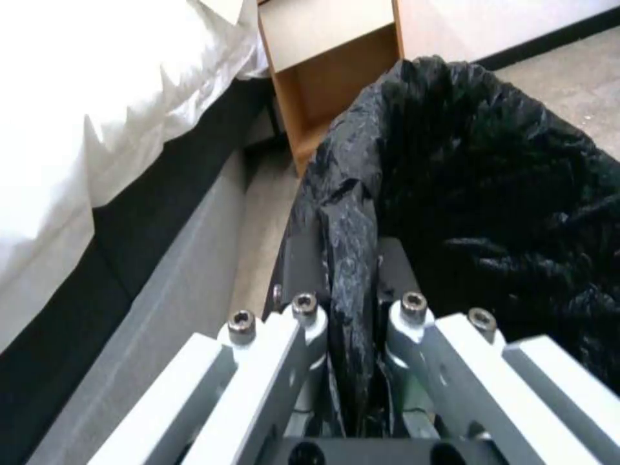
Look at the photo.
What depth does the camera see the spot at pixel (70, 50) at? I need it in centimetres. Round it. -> 34 centimetres
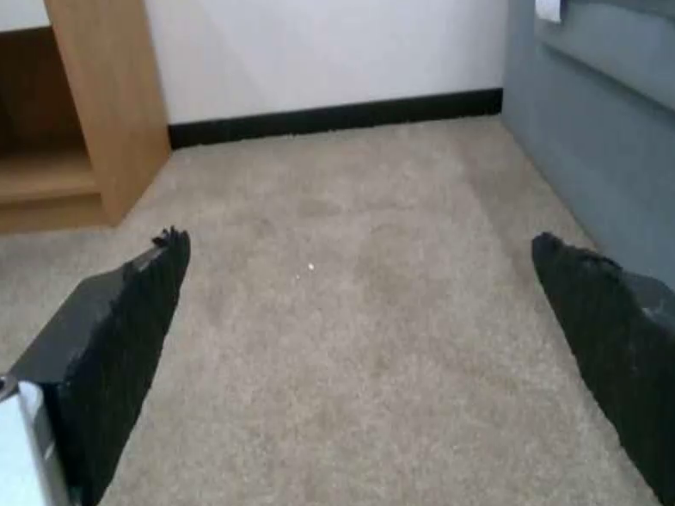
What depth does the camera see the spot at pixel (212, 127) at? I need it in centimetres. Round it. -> 105 centimetres
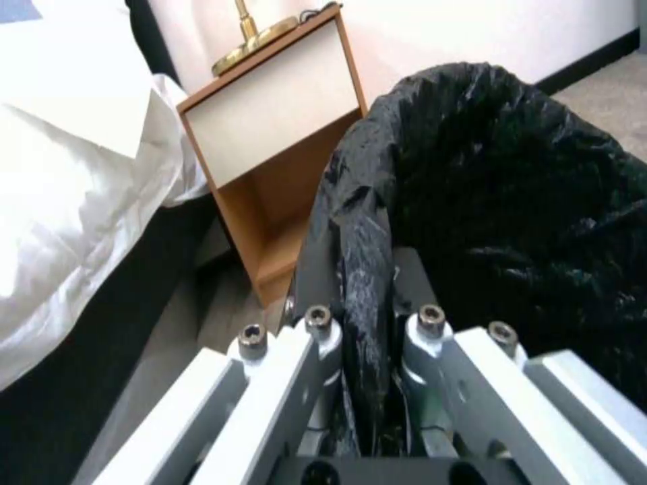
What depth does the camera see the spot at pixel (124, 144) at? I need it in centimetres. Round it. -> 47 centimetres
